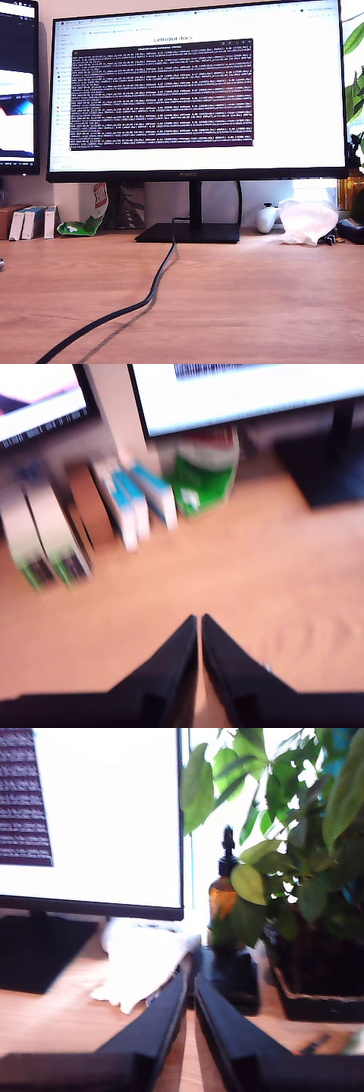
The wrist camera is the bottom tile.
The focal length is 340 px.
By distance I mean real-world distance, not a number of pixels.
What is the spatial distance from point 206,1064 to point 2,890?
43.5 centimetres

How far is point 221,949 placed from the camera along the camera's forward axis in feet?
1.664

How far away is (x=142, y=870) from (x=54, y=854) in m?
0.110

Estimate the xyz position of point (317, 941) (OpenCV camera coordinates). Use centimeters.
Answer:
(15.6, 3.6, 39.8)

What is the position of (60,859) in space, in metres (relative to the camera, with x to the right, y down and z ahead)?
(-0.146, -0.061, 0.419)

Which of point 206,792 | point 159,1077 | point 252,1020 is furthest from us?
point 252,1020

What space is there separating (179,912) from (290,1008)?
0.174 m

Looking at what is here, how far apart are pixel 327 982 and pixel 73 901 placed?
1.069 ft

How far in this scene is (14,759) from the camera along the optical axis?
1.234 ft

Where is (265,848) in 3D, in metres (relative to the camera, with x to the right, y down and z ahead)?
(0.090, -0.066, 0.373)

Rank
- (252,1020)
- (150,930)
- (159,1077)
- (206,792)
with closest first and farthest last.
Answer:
(159,1077) → (206,792) → (252,1020) → (150,930)

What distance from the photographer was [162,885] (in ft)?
1.333

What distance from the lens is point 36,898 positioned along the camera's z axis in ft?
1.482

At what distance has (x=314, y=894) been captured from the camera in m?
0.330

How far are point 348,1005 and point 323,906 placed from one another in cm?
14.3

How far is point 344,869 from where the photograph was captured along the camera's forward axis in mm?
322

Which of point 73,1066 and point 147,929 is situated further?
point 147,929

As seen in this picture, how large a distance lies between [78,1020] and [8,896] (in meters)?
0.187

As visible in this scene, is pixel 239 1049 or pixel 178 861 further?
pixel 178 861

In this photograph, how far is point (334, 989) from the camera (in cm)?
40.2

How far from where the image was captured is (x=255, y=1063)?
56 millimetres

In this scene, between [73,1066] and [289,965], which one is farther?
[289,965]

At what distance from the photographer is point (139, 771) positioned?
13.99 inches
